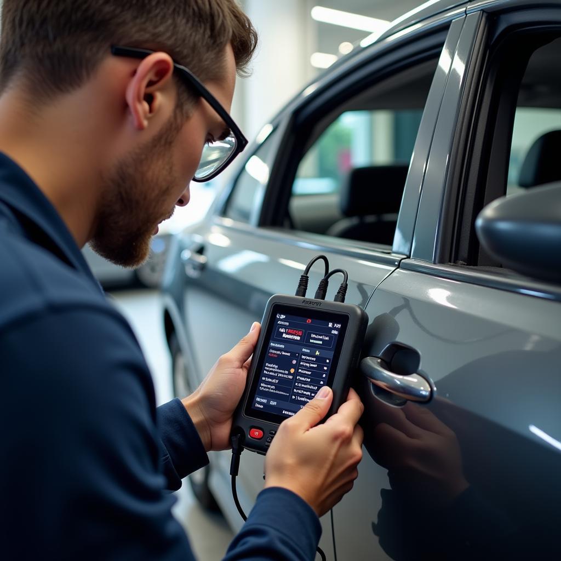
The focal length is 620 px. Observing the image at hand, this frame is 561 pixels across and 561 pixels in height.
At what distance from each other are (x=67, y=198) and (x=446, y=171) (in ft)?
1.99

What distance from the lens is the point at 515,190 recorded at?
2061mm

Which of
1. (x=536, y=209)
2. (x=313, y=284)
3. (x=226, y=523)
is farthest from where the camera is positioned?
(x=226, y=523)

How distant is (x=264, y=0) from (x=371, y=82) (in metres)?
5.87

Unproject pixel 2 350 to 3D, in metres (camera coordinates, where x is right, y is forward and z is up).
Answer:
(-0.23, 0.52, -0.06)

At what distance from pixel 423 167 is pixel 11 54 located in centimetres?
66

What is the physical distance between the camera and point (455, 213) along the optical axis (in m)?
1.03

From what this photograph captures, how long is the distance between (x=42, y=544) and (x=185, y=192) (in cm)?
61

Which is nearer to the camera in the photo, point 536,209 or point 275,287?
point 536,209

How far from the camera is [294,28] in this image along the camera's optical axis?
22.4ft

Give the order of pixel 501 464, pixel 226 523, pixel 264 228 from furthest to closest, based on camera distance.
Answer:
pixel 226 523 > pixel 264 228 > pixel 501 464

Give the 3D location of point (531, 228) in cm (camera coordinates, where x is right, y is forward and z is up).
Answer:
(26, 63, 5)

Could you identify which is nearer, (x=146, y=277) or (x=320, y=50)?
(x=146, y=277)

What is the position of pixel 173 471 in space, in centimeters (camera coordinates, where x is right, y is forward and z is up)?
(-18, 104, -32)

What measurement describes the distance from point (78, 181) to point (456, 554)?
67 centimetres

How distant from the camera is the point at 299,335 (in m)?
1.04

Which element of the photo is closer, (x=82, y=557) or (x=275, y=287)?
(x=82, y=557)

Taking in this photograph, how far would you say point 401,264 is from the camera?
106 cm

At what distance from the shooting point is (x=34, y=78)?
0.74m

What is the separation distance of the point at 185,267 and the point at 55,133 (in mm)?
1324

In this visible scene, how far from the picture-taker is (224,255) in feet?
5.76

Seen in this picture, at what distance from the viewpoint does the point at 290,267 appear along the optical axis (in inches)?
53.2

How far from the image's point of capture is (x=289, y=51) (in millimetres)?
6855
